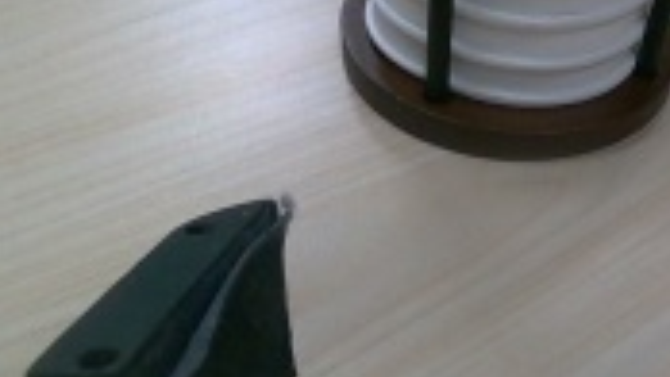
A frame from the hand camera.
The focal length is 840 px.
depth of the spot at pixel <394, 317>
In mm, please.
200 mm
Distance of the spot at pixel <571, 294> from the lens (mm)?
201 mm
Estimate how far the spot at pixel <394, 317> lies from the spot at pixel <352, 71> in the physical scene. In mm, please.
87 mm
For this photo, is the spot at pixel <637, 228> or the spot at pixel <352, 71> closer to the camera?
the spot at pixel <637, 228>
